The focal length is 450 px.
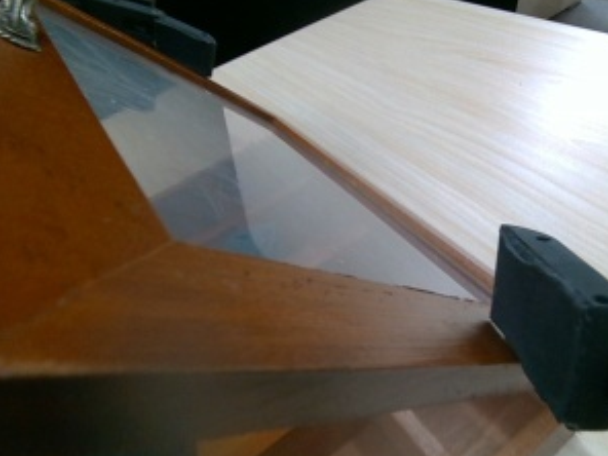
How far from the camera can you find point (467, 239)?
11.32 inches

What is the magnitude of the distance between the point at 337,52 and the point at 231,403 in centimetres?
54.1

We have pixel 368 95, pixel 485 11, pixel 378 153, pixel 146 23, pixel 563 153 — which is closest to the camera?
pixel 146 23

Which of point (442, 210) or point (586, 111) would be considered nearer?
point (442, 210)

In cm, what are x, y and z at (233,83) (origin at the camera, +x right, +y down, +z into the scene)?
(-8.3, -17.3, 54.5)

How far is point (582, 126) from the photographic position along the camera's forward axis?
1.115ft

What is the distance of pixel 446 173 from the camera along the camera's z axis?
339mm

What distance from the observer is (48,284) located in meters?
0.05

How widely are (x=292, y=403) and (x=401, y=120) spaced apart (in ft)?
1.24

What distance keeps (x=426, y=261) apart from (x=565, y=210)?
0.10 m

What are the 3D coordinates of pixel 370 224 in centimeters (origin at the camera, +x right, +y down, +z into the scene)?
(4.6, -0.2, 30.1)

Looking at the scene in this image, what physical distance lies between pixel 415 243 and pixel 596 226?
11.5 cm

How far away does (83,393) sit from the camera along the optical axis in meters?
0.04

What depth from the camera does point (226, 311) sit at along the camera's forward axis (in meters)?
0.06

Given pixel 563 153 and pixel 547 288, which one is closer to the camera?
pixel 547 288

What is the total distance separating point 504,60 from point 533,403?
36.1cm

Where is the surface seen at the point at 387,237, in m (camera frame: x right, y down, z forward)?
(0.056, 0.006, 0.293)

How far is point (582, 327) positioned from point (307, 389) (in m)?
0.05

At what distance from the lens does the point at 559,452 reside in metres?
0.19

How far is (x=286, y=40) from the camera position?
604mm

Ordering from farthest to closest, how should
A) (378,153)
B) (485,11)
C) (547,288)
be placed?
(485,11) → (378,153) → (547,288)

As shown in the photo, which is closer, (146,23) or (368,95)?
(146,23)

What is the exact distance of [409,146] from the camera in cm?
37.4
